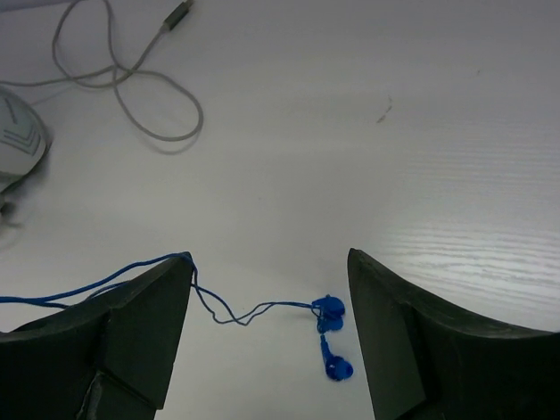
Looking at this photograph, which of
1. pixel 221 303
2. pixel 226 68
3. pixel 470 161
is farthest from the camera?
pixel 226 68

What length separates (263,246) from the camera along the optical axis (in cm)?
29.5

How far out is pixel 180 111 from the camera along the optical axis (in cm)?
37.6

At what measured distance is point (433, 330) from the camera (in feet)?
0.223

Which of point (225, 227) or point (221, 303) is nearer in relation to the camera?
point (221, 303)

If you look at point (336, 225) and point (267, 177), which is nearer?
point (336, 225)

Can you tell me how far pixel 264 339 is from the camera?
0.269 m

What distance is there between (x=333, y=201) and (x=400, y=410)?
0.689ft

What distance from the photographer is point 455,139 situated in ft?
0.888

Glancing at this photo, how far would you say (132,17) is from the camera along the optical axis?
0.458 meters

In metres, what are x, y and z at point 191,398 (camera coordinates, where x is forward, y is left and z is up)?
(0.273, 0.070, -0.148)

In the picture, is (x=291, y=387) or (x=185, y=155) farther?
(x=185, y=155)

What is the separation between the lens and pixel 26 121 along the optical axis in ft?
1.295

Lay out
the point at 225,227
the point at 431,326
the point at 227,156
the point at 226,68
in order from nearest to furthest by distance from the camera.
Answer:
the point at 431,326 → the point at 225,227 → the point at 227,156 → the point at 226,68

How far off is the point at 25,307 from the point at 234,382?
0.821 feet

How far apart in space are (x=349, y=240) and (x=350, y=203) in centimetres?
3.0

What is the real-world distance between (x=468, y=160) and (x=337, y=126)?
0.108 m

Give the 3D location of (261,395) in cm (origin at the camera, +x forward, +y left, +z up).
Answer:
(25.7, 1.3, -13.7)

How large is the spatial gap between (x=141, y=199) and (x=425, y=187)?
266mm

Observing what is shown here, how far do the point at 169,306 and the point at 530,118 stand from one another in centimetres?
28.0

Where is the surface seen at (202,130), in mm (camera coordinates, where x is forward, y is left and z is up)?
(358, 78, 80)

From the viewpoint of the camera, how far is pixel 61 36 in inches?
19.68

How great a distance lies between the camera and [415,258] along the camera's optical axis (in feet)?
0.829
